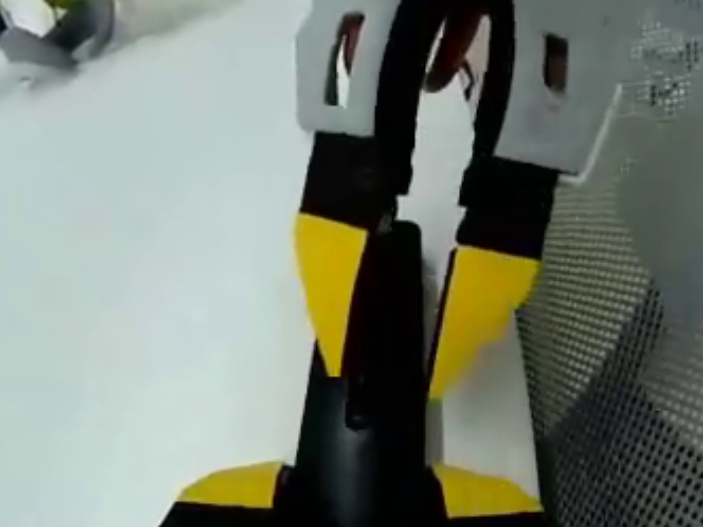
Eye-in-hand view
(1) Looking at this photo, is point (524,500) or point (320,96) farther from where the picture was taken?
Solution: point (320,96)
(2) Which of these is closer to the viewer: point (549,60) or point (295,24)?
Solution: point (549,60)
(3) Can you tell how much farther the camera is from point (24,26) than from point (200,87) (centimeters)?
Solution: roughly 9.5 centimeters
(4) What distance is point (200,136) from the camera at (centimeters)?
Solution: roughly 29.2 centimeters
